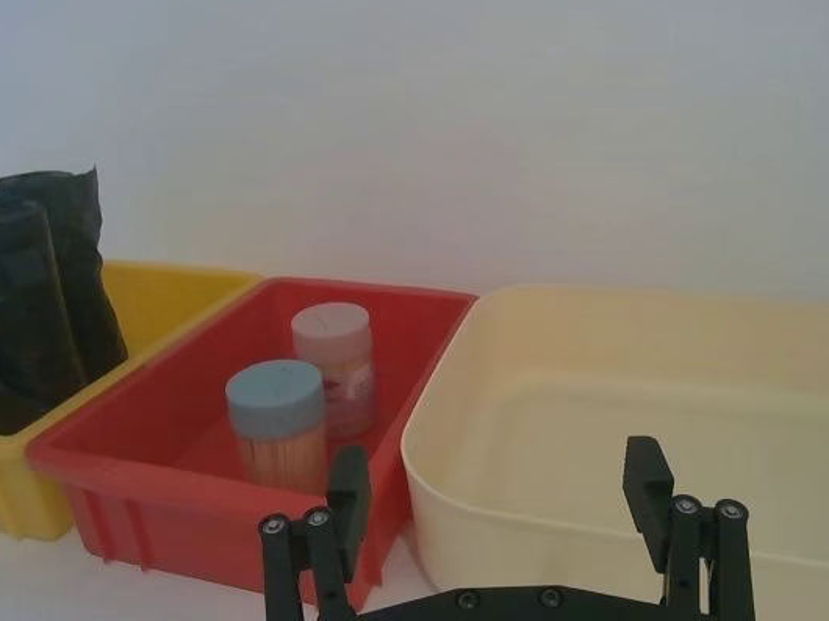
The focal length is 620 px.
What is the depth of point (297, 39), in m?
0.492
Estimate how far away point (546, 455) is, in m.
0.403
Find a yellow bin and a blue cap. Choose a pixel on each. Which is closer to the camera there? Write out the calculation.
Yellow bin: pixel (160, 301), depth ≈ 52.3 cm
Blue cap: pixel (274, 398), depth ≈ 31.2 cm
Depths: 31.2 < 52.3
Closer to the camera: blue cap
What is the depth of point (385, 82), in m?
0.492
